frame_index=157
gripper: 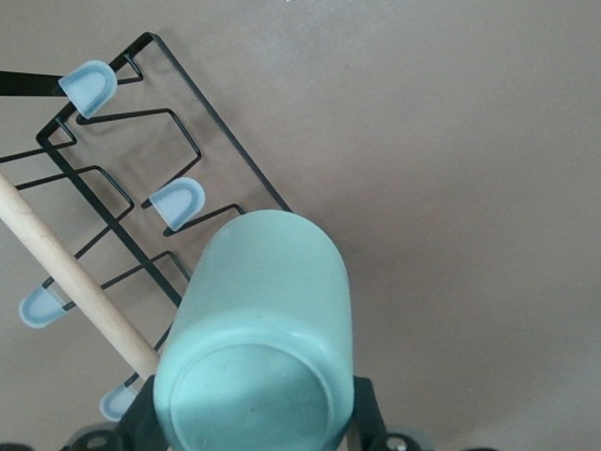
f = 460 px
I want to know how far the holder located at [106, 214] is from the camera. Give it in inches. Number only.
15.0
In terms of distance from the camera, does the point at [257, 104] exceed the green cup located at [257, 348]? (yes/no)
yes
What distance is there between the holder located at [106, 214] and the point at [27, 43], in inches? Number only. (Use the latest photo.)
5.8
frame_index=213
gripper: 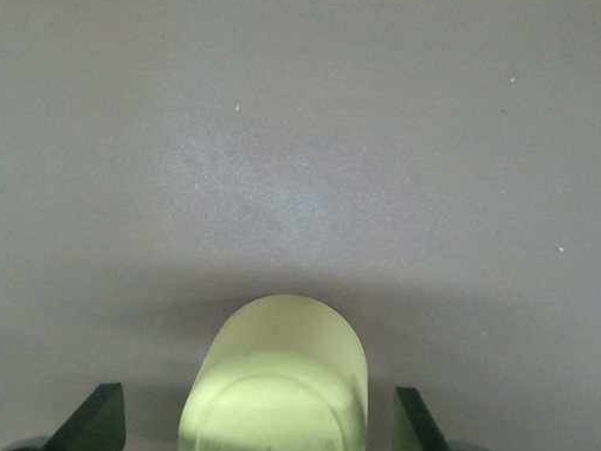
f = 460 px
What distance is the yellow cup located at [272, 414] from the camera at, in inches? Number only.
5.1
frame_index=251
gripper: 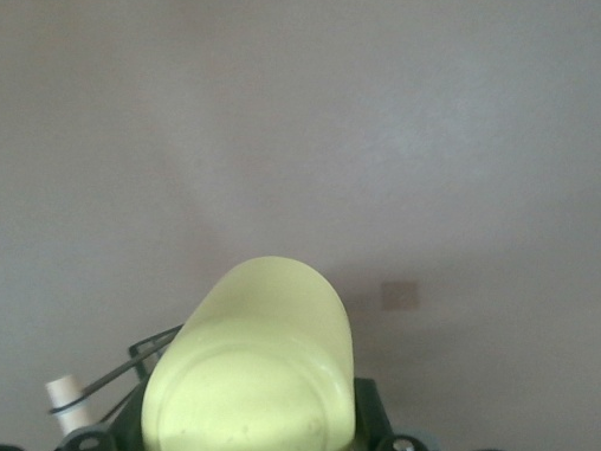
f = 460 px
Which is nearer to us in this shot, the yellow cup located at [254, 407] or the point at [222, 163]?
yellow cup located at [254, 407]
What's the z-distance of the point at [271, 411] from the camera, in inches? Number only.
4.7
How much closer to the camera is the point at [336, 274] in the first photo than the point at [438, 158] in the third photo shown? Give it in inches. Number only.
7.4
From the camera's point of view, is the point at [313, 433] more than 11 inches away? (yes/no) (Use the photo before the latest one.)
no
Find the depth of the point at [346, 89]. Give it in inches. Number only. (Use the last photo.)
14.6
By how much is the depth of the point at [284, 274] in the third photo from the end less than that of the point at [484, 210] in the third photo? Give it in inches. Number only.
8.3
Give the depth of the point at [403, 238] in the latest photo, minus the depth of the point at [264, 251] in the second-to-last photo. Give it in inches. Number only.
6.0
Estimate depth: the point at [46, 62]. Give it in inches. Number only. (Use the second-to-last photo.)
8.8
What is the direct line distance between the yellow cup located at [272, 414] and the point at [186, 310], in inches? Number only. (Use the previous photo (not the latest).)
3.8
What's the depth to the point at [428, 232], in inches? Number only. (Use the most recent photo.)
14.4
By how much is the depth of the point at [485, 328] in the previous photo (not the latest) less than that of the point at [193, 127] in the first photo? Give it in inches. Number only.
6.0
